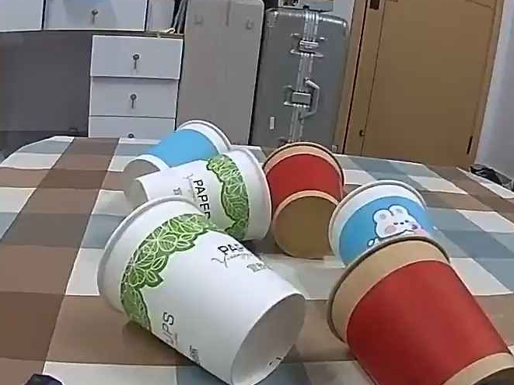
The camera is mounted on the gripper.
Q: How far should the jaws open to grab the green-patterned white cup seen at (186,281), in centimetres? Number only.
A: 6.6
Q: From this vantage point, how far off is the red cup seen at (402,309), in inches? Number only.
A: 9.0
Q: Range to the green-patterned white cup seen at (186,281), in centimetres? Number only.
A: 23.5
